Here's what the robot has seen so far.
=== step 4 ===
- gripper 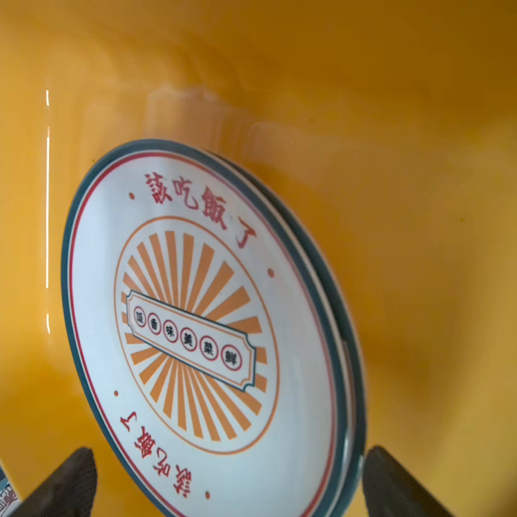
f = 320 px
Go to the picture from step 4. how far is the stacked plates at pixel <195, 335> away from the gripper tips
Roughly 6.3 centimeters
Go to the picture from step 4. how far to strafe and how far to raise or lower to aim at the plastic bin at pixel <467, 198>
Right by 6.9 centimeters, up by 6.6 centimeters
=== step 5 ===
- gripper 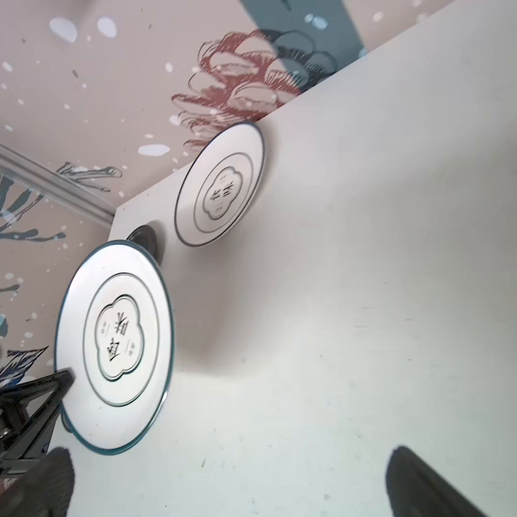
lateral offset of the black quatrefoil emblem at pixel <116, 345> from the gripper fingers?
Left by 10.6 centimeters
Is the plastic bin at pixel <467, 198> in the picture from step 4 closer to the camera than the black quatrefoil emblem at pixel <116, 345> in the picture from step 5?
Yes
